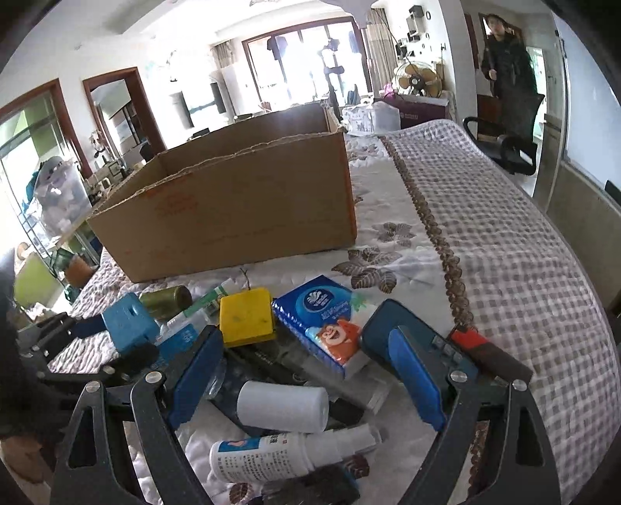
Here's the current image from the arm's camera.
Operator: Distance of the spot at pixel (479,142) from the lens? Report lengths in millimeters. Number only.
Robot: 1037
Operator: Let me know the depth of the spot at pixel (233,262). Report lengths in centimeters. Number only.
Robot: 26.0
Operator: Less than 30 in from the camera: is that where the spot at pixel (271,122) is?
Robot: yes
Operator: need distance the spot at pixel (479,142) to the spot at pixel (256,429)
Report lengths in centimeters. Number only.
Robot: 167.5
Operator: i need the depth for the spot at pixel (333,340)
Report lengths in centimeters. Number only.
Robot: 13.6
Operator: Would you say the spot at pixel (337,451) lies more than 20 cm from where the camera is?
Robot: no
